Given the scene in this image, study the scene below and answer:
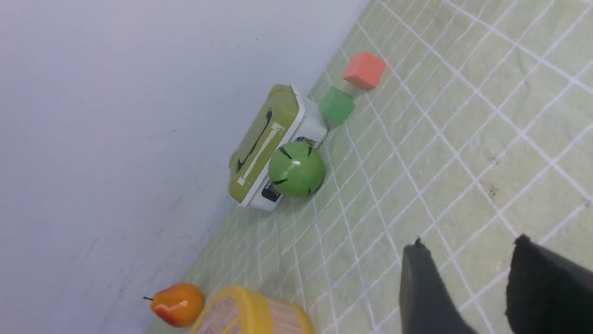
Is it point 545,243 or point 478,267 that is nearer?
point 545,243

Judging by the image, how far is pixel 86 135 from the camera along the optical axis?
0.803m

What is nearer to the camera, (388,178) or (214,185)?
(388,178)

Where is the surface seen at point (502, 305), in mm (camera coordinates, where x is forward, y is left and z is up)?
(270, -126, -83)

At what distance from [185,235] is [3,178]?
37.1 cm

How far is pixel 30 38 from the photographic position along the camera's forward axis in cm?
69.9

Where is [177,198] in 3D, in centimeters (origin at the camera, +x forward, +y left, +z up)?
(91.4, 27.8, -5.2)

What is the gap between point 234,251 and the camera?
2.621ft

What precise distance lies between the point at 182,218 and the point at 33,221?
0.298m

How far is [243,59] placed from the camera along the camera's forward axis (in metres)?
0.769

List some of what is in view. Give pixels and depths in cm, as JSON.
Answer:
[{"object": "basket", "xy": [273, 316], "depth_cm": 43.1}]

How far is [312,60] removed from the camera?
78.5 centimetres

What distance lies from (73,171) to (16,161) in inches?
3.96

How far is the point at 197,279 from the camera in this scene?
3.100 feet

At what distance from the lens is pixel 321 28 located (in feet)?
2.487

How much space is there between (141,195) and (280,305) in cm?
54.8

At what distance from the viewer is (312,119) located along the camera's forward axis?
623 millimetres

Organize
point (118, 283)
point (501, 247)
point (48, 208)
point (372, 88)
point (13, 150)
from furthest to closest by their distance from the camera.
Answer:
point (118, 283) → point (48, 208) → point (13, 150) → point (372, 88) → point (501, 247)
